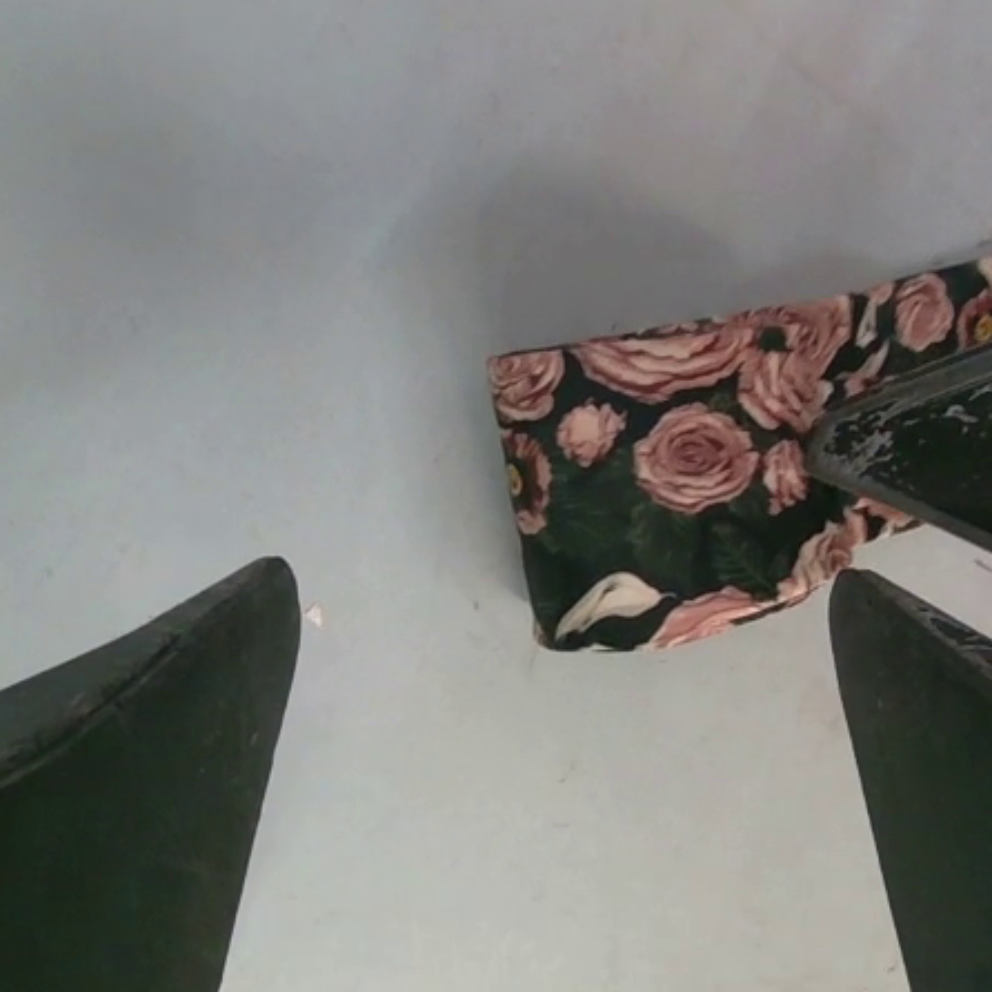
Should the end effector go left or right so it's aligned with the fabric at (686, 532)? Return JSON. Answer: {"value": "right"}
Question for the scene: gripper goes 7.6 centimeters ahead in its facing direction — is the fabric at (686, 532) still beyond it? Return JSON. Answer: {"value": false}
